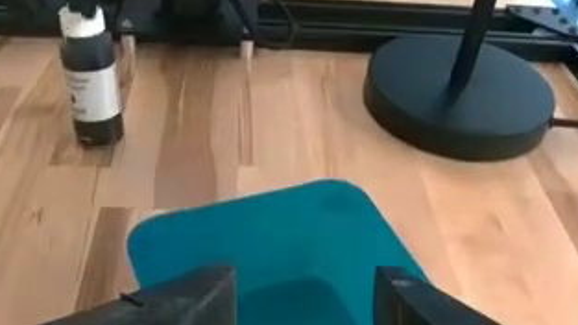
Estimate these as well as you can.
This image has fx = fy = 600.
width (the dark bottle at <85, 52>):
3.1 cm
